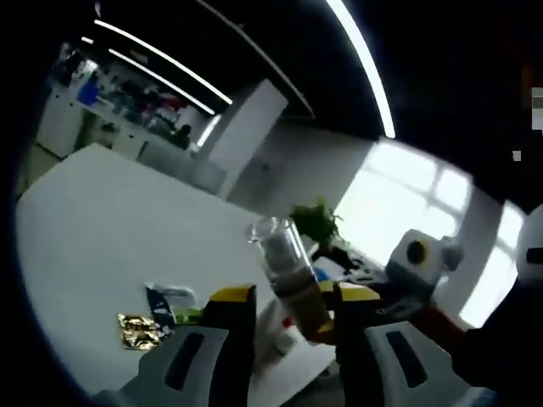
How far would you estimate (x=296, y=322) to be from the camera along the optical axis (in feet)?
0.358

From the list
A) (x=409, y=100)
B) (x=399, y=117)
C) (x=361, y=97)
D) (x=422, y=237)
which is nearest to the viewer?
(x=422, y=237)

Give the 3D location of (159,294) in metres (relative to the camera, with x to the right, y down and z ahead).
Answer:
(-0.239, 0.158, 0.241)

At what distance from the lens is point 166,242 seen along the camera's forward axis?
39.9 centimetres

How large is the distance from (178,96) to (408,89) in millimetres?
5064

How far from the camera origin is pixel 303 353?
30.8 cm

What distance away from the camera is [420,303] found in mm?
127

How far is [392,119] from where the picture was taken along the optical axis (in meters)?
1.761

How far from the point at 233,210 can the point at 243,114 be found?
193.7 centimetres

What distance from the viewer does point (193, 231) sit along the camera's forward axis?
0.553 m

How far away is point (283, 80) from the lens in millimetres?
2230

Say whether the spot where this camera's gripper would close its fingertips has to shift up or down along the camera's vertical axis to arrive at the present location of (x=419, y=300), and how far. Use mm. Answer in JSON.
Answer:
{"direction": "down", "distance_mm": 44}

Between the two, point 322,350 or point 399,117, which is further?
point 399,117

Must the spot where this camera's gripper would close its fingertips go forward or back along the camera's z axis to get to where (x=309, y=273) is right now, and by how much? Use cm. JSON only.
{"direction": "back", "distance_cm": 2.3}

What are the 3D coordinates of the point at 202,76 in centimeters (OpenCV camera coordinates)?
(-209.3, -318.9, 308.6)

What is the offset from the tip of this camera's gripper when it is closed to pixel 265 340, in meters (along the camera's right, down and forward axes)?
(-0.029, 0.121, 0.064)

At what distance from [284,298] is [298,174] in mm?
2937

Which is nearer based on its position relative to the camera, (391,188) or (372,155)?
(391,188)

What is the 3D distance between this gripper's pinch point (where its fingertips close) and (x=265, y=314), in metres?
0.092

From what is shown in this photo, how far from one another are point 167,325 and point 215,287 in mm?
183

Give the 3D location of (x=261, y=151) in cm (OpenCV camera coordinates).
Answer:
(-55.9, -117.5, 351.0)

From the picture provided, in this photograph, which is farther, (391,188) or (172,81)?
(172,81)

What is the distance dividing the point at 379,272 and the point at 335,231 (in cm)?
91.2

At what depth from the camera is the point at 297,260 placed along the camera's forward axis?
0.097m

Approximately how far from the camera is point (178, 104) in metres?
3.542

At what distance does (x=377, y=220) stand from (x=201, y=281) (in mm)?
2250

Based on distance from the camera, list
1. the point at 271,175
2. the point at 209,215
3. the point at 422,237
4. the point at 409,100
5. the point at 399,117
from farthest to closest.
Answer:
the point at 271,175 > the point at 399,117 > the point at 409,100 > the point at 209,215 > the point at 422,237
